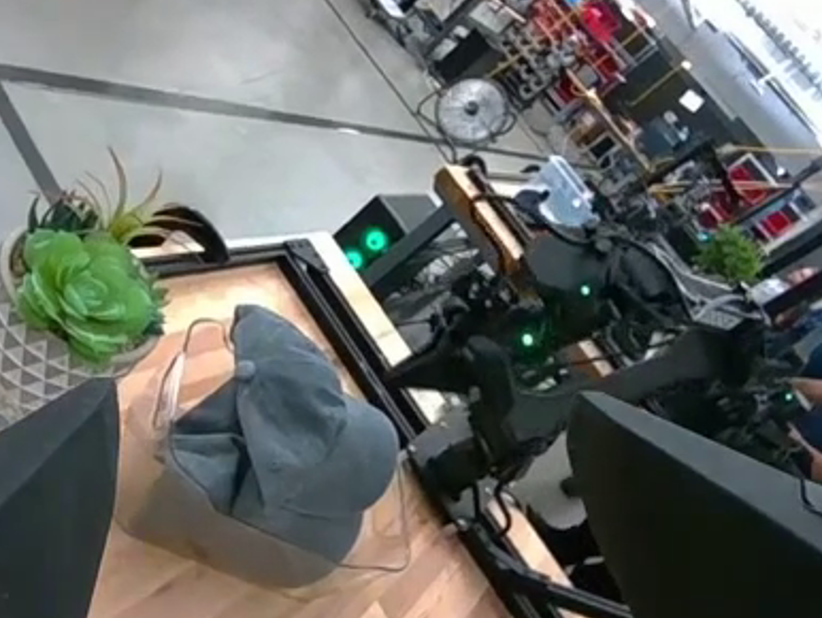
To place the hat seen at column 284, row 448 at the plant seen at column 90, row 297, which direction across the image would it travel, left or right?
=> left
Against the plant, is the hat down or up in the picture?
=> down
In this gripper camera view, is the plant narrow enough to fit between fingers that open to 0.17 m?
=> yes
